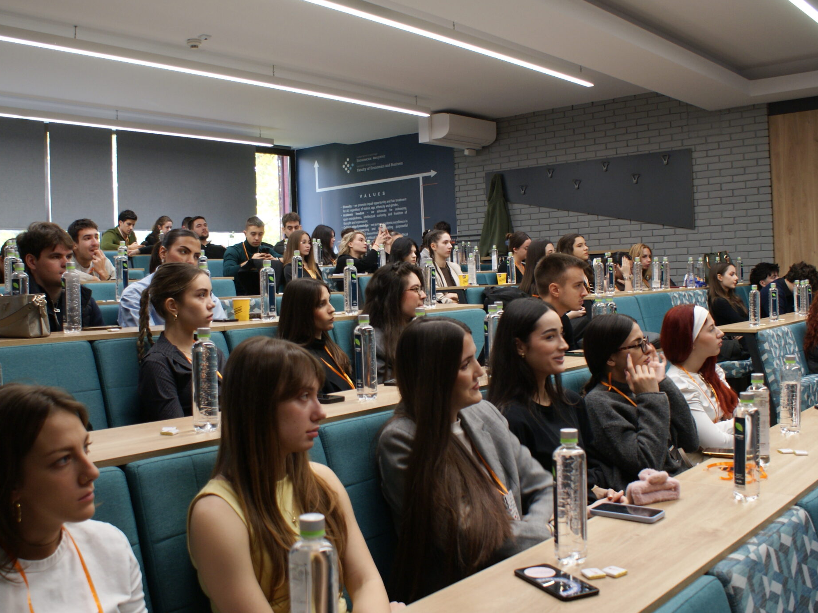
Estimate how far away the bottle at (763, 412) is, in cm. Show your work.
Edge pixels: (753, 372), (768, 463)
Real span ≈ 26.3 cm
Span in the image = √((768 − 753)² + (463 − 372)²) = 92 px
Focal length ≈ 850 px
Distance from the camera = focal length × real span ÷ span in the image = 850 × 26.3 ÷ 92 = 243.0 cm
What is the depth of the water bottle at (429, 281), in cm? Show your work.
Edge pixels: (428, 262), (432, 308)
Real span ≈ 23.5 cm
Span in the image = √((432 − 428)² + (308 − 262)²) = 46 px
Distance from the camera = focal length × real span ÷ span in the image = 850 × 23.5 ÷ 46 = 434.2 cm
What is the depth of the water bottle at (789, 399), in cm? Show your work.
Edge pixels: (791, 354), (789, 435)
Real span ≈ 24.6 cm
Span in the image = √((791 − 789)² + (435 − 354)²) = 81 px
Distance from the camera = focal length × real span ÷ span in the image = 850 × 24.6 ÷ 81 = 258.1 cm
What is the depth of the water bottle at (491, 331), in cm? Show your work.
Edge pixels: (503, 301), (487, 362)
Real span ≈ 23.3 cm
Span in the image = √((503 − 487)² + (362 − 301)²) = 63 px
Distance from the camera = focal length × real span ÷ span in the image = 850 × 23.3 ÷ 63 = 314.4 cm
